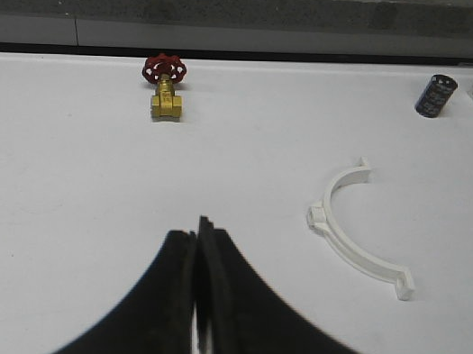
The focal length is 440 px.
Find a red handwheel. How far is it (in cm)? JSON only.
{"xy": [163, 64], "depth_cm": 51.5}
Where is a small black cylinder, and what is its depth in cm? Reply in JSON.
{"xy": [441, 86], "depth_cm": 51.4}
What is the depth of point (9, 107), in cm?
49.1
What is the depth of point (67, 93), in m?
0.517
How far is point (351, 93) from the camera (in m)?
0.563
